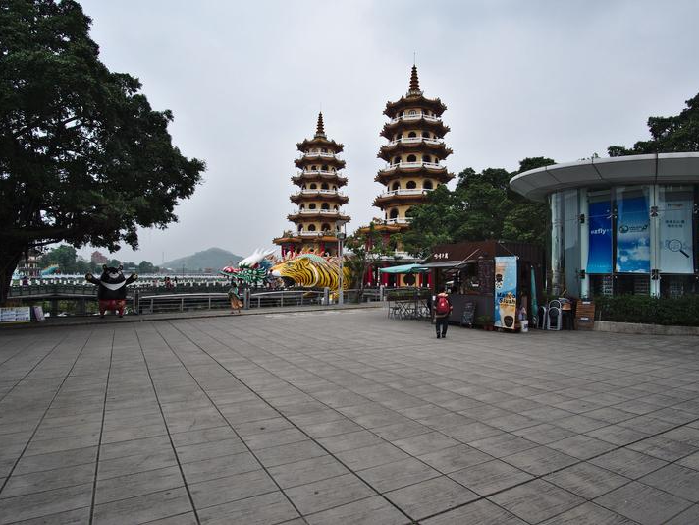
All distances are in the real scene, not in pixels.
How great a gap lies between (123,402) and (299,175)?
49211mm

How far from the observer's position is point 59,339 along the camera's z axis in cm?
1161

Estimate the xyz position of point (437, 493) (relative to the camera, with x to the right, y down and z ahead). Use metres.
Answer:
(0.71, 1.86, 3.33)

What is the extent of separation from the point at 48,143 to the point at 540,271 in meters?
17.9

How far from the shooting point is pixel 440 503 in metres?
3.17

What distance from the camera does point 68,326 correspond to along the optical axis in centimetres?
1441

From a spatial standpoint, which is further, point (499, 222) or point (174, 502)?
point (499, 222)

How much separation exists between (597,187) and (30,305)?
22023 mm

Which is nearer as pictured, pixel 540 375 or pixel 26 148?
pixel 540 375

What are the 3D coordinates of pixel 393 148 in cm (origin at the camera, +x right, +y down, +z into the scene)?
(473, -1220, 4431)

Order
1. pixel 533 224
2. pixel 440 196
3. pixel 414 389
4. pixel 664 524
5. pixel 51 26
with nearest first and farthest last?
pixel 664 524 < pixel 414 389 < pixel 51 26 < pixel 533 224 < pixel 440 196

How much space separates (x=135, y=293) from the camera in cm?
1895

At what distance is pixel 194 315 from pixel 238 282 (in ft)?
41.8

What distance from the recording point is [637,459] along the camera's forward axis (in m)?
3.92

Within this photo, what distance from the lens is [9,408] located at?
558cm

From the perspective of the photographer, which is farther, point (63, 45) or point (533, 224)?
point (533, 224)

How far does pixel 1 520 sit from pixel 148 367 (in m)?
5.29

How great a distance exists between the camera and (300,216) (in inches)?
2035

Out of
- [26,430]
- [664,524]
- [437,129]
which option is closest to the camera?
[664,524]

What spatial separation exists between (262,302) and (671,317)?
18.0m

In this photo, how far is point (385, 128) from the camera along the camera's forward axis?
151 ft

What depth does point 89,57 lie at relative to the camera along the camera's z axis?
45.7ft

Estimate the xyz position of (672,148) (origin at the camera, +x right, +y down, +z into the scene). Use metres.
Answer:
(20.13, -7.08, 25.31)
